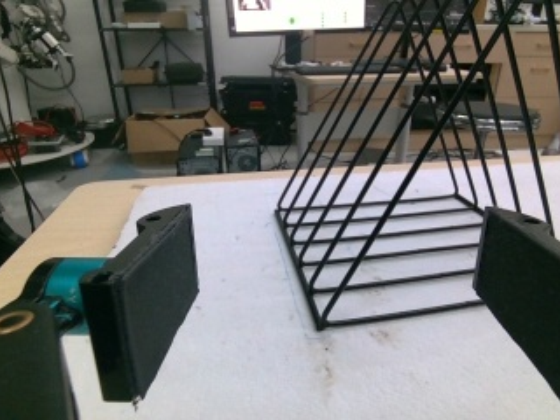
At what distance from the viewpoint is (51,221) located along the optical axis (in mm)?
399

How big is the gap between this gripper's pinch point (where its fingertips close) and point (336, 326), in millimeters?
129

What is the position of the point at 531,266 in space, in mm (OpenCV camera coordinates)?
(55, 13, 81)

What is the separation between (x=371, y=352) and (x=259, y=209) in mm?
201

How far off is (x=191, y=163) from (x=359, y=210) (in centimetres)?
124.4

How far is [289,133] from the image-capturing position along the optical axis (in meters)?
2.88

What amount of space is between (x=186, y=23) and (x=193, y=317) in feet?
9.68

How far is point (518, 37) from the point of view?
2.48 meters

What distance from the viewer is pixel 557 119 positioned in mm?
2724

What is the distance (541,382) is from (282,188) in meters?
0.29

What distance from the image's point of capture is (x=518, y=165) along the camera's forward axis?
0.48 m

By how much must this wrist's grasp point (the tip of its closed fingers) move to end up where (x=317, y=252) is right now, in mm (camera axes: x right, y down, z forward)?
(15, 26, 186)

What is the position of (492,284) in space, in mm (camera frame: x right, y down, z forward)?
(56, 20, 97)

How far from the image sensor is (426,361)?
0.650 ft

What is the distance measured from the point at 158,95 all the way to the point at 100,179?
3.606 feet

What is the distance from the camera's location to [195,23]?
9.028 ft

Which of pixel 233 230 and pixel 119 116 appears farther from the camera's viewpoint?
pixel 119 116

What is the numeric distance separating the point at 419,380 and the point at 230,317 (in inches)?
4.46

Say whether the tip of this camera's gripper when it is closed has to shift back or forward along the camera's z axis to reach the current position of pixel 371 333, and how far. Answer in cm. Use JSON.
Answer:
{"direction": "forward", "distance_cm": 10.5}

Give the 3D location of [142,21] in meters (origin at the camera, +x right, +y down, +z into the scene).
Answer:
(-0.996, -1.369, 2.802)

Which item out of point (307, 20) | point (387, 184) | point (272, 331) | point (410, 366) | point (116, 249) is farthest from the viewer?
point (307, 20)

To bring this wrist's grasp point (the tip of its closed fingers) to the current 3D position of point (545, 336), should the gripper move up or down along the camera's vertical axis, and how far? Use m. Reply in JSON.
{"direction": "down", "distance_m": 0.019}

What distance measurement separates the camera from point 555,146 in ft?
7.93

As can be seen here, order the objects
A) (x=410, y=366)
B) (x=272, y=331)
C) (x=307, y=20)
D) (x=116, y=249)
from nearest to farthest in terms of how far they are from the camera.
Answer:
(x=410, y=366)
(x=272, y=331)
(x=116, y=249)
(x=307, y=20)

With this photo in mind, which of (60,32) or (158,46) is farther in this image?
(158,46)

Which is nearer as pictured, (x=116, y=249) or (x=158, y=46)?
(x=116, y=249)

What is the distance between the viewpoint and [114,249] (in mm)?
332
